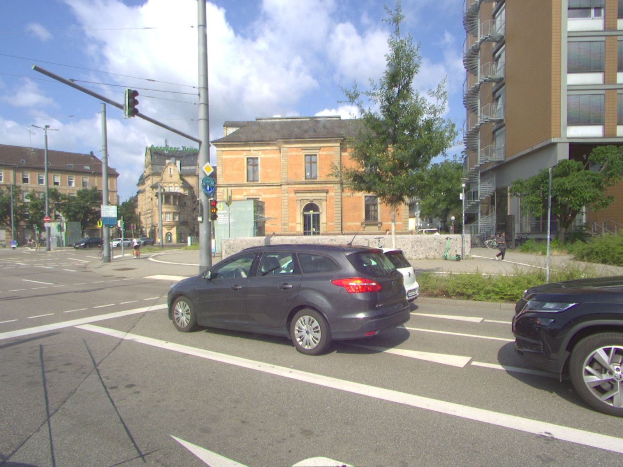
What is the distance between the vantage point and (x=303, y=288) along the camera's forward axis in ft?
17.2

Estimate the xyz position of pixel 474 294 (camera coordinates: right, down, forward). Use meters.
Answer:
(4.11, 1.47, 9.47)

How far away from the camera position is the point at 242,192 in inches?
1593

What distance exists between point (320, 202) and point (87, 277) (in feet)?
81.3

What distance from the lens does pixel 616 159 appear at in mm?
20950

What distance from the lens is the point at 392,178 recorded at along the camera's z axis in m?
10.1

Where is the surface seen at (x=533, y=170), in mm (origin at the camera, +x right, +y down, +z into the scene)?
(17698, -4795, 29956)

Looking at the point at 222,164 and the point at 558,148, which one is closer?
the point at 558,148

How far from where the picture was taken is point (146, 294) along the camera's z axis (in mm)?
11617

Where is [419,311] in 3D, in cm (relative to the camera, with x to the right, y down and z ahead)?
(246, 169, 853)

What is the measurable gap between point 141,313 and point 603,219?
101ft

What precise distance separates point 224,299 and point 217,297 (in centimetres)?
16

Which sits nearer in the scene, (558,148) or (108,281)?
(108,281)

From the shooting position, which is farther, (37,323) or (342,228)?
(342,228)

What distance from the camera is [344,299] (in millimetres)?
4910

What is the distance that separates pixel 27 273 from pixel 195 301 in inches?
678

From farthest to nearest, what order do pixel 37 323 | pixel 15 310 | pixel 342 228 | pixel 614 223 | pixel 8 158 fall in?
pixel 8 158
pixel 342 228
pixel 614 223
pixel 15 310
pixel 37 323

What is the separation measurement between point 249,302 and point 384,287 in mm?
2007

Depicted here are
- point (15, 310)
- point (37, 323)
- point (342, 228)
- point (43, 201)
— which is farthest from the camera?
point (43, 201)

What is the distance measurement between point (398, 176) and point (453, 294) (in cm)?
357

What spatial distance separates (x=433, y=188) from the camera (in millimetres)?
11467

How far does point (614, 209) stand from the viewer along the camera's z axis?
1020 inches

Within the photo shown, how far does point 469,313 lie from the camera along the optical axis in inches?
325
